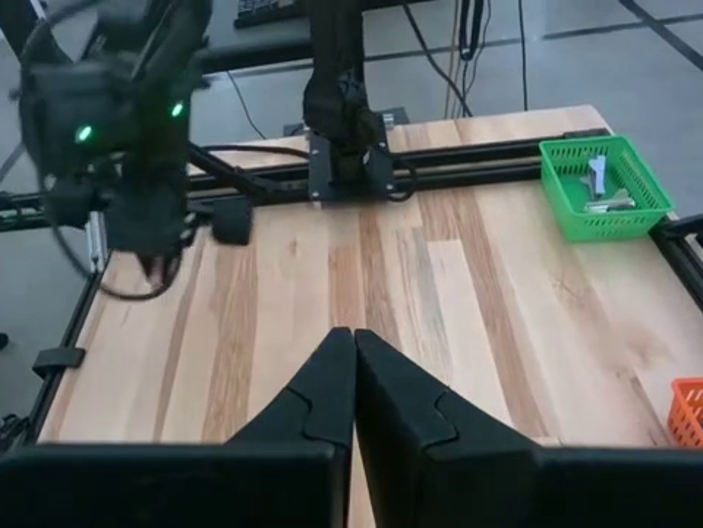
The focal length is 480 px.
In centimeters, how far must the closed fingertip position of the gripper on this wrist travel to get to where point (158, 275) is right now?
42.5

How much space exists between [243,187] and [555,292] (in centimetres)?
43.8

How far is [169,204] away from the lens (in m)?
0.394

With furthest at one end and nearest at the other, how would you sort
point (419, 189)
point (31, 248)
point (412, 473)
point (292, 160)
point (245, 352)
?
point (31, 248)
point (292, 160)
point (419, 189)
point (245, 352)
point (412, 473)

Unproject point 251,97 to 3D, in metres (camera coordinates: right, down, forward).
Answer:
(-0.574, -0.946, 2.666)

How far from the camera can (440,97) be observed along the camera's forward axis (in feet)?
7.864

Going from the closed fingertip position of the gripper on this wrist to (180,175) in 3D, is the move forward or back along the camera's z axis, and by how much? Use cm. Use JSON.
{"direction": "forward", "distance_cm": 29.6}

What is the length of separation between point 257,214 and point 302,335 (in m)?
0.235

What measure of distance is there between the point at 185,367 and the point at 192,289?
0.119 m

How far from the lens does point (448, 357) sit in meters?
0.524

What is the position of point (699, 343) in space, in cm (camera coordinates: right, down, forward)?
(35.3, 8.2, 51.6)

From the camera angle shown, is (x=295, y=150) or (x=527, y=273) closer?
(x=527, y=273)

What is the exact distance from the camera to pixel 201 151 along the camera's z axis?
2.155 feet

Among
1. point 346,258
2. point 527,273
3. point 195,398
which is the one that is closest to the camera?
point 195,398

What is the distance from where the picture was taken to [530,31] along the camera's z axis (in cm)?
296.9

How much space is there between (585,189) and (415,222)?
0.765ft

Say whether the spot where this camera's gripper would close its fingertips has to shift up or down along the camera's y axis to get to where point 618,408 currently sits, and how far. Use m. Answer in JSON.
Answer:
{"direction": "down", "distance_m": 0.119}

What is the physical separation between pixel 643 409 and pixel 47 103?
56.8 centimetres

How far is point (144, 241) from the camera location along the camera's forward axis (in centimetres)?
38.5

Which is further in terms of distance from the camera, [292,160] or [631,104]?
[631,104]

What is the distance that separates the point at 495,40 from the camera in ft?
9.625

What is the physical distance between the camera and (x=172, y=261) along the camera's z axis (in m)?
0.477

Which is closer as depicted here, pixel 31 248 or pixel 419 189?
pixel 419 189

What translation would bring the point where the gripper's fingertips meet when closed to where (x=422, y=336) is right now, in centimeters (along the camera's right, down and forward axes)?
(7.8, 6.2, 43.4)

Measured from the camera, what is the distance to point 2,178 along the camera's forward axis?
237.7 centimetres

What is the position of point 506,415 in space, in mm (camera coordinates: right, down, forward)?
(149, 148, 476)

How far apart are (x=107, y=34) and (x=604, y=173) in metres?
0.624
